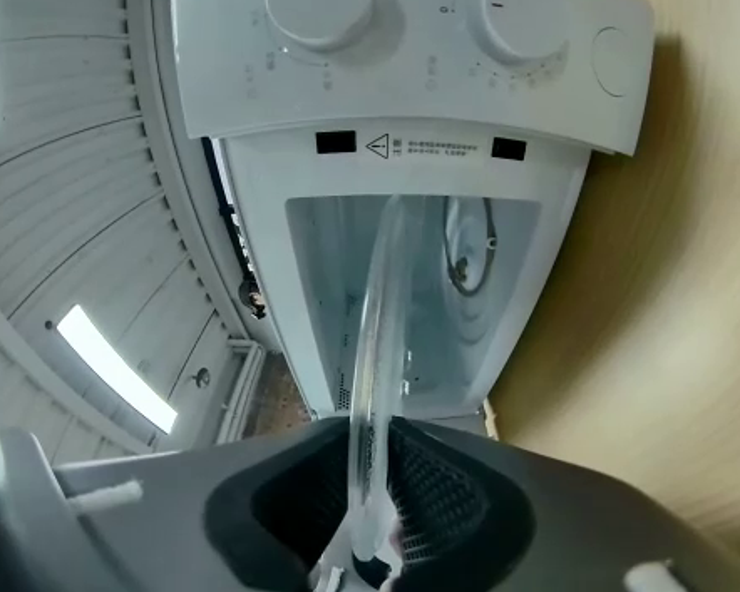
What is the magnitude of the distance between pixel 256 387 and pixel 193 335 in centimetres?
118.3

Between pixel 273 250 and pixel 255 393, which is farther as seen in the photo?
pixel 255 393

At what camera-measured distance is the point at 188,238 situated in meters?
2.258

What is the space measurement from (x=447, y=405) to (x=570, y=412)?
0.544 feet

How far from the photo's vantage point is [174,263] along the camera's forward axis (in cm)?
219.4

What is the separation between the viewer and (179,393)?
2157 millimetres

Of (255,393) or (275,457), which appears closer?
(275,457)

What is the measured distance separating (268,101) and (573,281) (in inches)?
9.35

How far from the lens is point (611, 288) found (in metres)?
0.133

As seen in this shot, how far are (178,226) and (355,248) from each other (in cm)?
261.7

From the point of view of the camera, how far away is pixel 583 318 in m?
0.163

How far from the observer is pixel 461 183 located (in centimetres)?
14.2

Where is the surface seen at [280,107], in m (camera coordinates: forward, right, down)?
(0.092, -0.039, -0.082)

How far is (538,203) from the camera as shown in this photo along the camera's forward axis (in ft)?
0.482

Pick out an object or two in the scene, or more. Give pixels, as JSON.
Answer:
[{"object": "plate", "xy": [375, 330]}, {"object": "control panel", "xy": [404, 22]}]

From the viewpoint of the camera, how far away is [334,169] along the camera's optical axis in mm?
139

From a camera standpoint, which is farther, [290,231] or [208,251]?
[208,251]

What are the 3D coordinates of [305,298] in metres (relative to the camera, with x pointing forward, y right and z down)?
(0.200, -0.052, 0.002)
